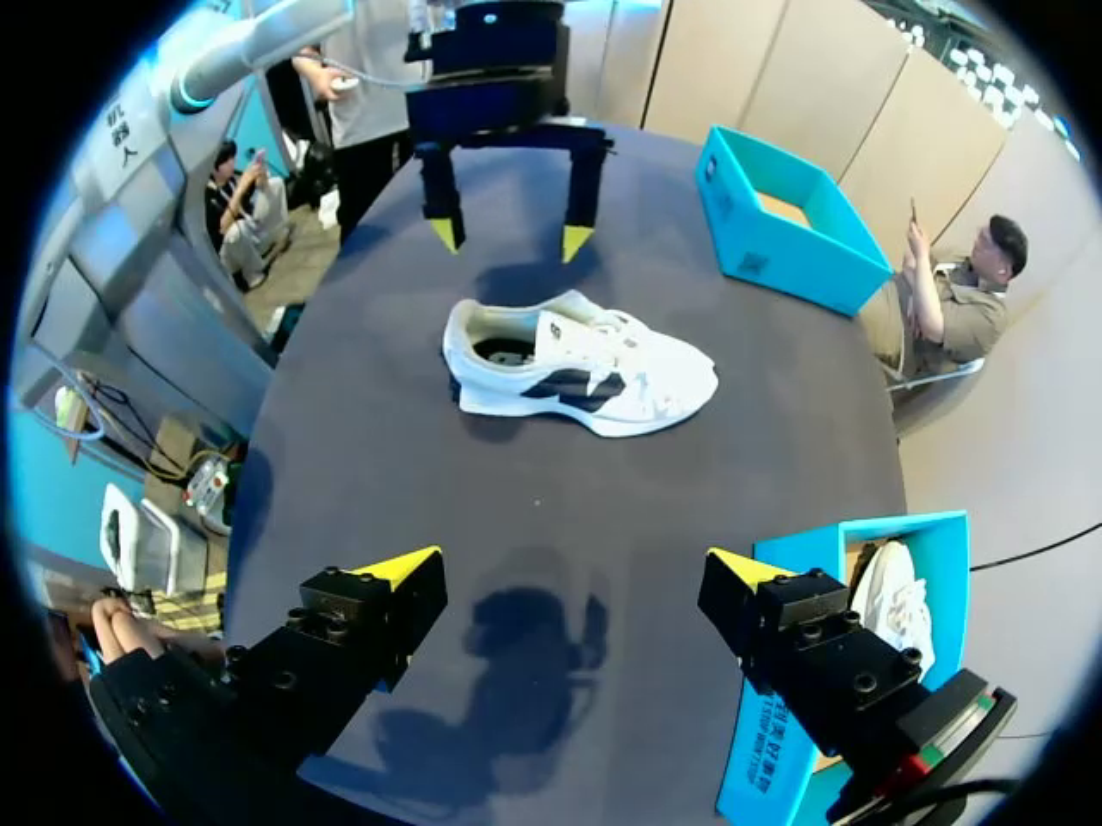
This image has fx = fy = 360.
relative to the teal box at (829, 262), is the shoe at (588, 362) left or right in the picture? left
Is the shoe narrow enough to grasp if the fingers open to 2 inches? Reply YES or NO. NO
In relation to the insole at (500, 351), is the teal box at (829, 262) right or left in the image? right
